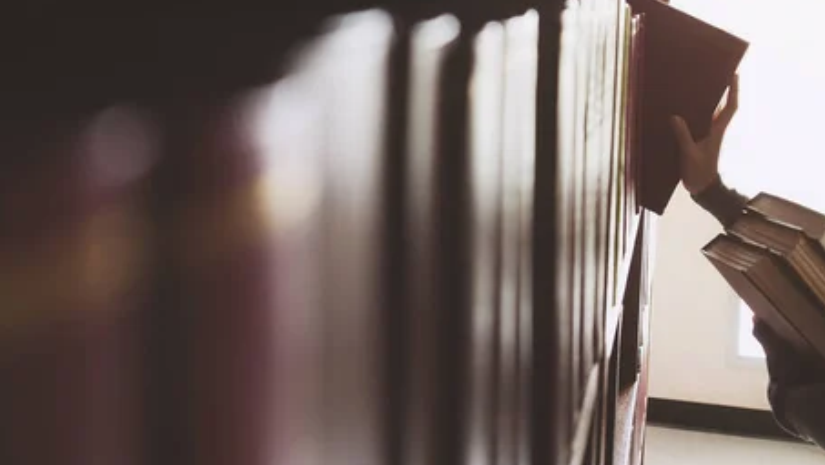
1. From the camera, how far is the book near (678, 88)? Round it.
Close to 195 cm.
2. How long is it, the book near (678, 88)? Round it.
About 26 cm.
